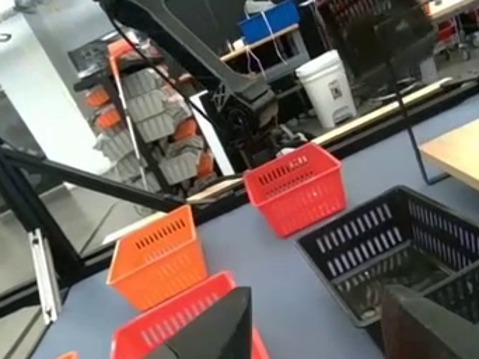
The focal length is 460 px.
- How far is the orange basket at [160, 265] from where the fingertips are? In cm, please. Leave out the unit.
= 42.9
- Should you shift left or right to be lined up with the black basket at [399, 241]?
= right
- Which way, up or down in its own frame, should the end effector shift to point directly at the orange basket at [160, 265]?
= down
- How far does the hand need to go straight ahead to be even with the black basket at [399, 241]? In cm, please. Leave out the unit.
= 29.2
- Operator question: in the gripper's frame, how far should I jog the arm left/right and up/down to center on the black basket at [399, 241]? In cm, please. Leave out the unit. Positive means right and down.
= (10.7, 10.6)
